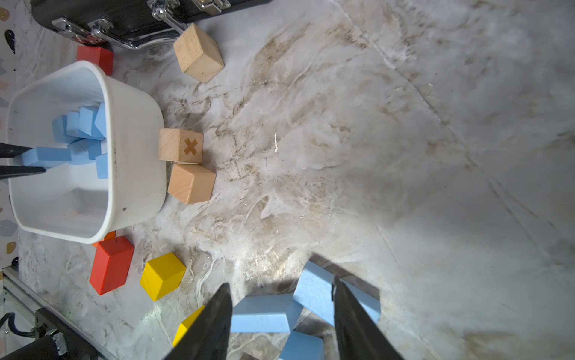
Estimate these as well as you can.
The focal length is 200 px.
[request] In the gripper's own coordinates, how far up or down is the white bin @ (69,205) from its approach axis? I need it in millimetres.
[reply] The up/down move of the end effector in its own frame that lines it up with the white bin @ (69,205) is 85 mm down.
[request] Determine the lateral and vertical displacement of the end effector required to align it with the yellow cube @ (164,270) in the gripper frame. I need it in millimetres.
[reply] It's 129 mm left and 92 mm down in the gripper's frame.
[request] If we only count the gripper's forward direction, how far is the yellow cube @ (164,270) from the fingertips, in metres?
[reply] Approx. 0.090 m.
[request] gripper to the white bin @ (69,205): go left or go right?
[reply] Hmm, left.
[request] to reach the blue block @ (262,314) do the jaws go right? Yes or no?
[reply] no
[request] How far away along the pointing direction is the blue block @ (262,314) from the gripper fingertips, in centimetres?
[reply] Estimated 3.8 cm.
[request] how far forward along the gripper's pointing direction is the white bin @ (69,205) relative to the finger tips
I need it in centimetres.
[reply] Still 19.5 cm.
